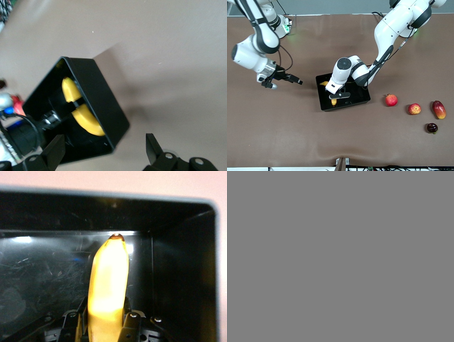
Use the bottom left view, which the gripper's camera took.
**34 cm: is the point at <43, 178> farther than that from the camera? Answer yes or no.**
no

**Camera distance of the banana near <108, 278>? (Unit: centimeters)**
12.2 cm

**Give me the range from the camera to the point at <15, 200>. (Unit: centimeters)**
9.6 cm

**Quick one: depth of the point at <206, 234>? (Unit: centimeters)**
12.1 cm

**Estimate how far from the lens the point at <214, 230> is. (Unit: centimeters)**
11.4 cm

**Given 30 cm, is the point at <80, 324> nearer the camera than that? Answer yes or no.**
yes

